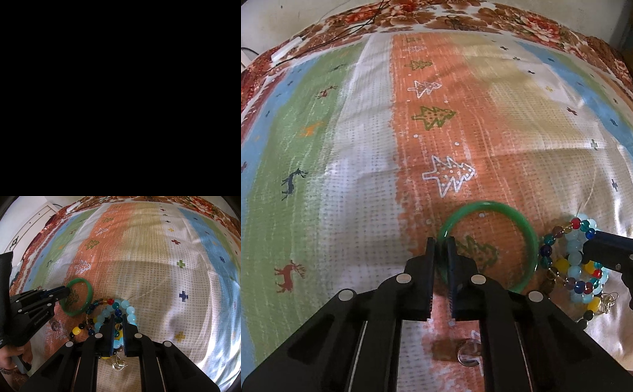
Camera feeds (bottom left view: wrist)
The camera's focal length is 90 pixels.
<question>What depth would a depth sensor at the camera report for the surface at <170, 258>?</question>
<answer>140 millimeters</answer>
<question>Could you check which is nearer to the camera, the surface at <189, 344> or the surface at <59, 347>?</question>
<answer>The surface at <189, 344></answer>
<question>Give me the depth of the surface at <100, 300>.</question>
<answer>144 millimeters</answer>
<question>In this picture, how far from the camera is the surface at <114, 351>?</question>
<answer>110 millimeters</answer>
<question>What's the z-distance of the surface at <69, 337> from the camera?</question>
<answer>131 millimeters</answer>
<question>How far does the surface at <55, 282> lie from the point of view of this shot?</question>
<answer>183 millimeters</answer>
<question>what's the real distance the surface at <55, 282> to the surface at <59, 347></question>
<answer>143 millimeters</answer>
